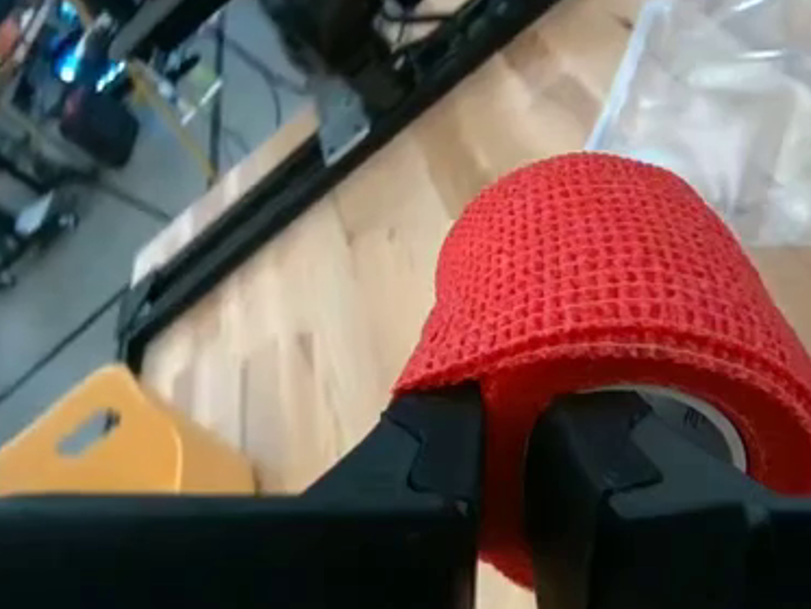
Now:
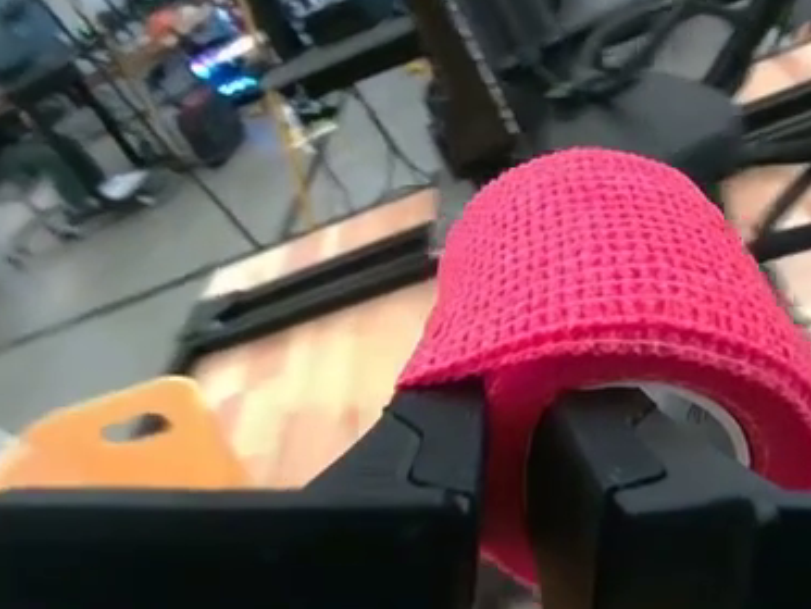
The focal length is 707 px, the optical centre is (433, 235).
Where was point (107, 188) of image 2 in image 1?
[21, 224]
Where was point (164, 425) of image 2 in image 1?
[114, 419]
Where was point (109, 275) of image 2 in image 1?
[57, 307]
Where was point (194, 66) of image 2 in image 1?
[59, 71]
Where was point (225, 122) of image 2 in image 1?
[112, 118]
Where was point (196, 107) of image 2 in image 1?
[77, 112]
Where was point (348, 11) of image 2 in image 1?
out of view
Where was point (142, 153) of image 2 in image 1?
[41, 177]
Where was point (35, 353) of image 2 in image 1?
[14, 407]
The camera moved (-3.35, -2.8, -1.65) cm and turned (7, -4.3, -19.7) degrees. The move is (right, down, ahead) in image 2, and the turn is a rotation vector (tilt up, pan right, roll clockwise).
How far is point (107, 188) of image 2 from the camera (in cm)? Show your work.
Same point in image 1: (21, 224)
Lens distortion: small
Without the rotation = (21, 224) rotated by (-7, 4.3, 19.7) degrees = (102, 184)
Parallax in x = 102 - 107 = -5 px, too small to triangulate
Estimated depth: about 434.8 cm
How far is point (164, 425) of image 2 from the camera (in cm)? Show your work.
Same point in image 1: (114, 419)
Lens distortion: small
Without the rotation = (114, 419) rotated by (-7, 4.3, 19.7) degrees = (110, 394)
Parallax in x = 110 - 164 = -54 px
Pixels from centre = 110 - 433 = -323 px
Depth = (focal length * move right - pixels from centre * move ahead) / parallax = (707 * (-3.35) - (-323) * (-1.65)) / (-54) = (-2368.45 - 532.95) / (-54) = -2901.4 / (-54) = 53.7 cm
